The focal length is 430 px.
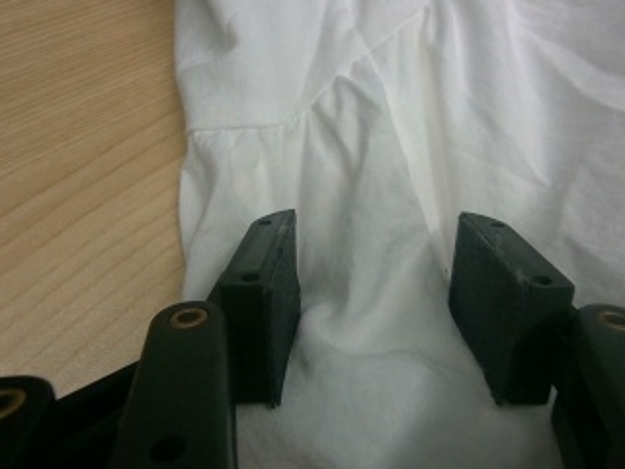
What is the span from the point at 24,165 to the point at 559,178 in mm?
171

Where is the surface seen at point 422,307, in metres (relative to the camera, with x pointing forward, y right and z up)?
(0.098, 0.026, -0.017)

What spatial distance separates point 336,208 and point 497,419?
0.208 feet

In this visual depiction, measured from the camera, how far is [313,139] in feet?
0.447

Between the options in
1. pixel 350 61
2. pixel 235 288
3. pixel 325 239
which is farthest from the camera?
pixel 350 61

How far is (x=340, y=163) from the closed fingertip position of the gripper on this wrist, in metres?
0.033

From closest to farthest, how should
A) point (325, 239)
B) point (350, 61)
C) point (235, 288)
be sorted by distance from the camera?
1. point (235, 288)
2. point (325, 239)
3. point (350, 61)

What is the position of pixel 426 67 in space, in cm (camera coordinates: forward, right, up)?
(16.0, 4.4, 6.4)

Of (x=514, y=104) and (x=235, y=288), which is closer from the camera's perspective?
(x=235, y=288)

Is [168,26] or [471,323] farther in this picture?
[168,26]

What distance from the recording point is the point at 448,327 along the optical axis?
0.095 m

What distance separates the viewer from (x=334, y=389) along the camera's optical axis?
0.087m

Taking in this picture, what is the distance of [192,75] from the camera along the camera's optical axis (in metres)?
0.139

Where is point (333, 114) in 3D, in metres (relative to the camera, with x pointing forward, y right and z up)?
(0.141, 0.007, 0.040)

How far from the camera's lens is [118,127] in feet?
0.481

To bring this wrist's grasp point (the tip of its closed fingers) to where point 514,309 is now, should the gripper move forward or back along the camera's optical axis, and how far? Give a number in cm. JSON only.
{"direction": "back", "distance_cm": 4.0}

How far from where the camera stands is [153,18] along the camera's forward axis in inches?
6.87

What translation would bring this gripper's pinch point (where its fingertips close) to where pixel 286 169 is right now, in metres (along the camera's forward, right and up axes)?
(0.016, -0.024, 0.027)

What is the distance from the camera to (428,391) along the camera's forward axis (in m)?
0.085

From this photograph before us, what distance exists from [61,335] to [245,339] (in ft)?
0.201

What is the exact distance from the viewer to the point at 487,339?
82mm

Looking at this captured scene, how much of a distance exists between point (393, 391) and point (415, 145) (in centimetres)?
8.1

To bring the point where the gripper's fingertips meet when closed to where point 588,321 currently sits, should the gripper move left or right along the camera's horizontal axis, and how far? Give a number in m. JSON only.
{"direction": "right", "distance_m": 0.028}

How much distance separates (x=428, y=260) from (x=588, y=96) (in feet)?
0.365

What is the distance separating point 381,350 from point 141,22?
16.0 cm

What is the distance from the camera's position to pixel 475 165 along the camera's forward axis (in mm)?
135

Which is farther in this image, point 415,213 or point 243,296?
point 415,213
